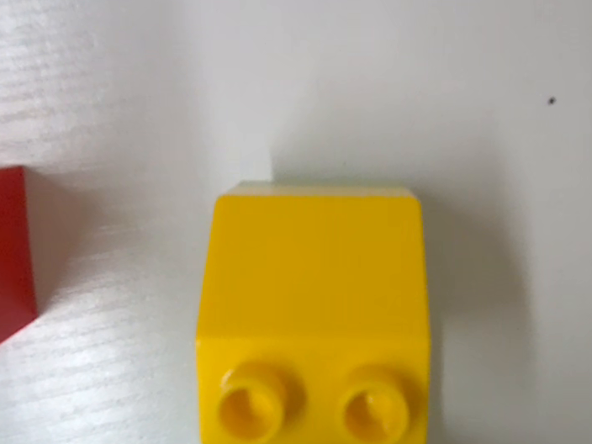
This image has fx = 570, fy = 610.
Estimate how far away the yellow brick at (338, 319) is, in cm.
7.7
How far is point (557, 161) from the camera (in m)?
0.12
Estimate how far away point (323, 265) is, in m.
0.08
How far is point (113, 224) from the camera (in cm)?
11.8
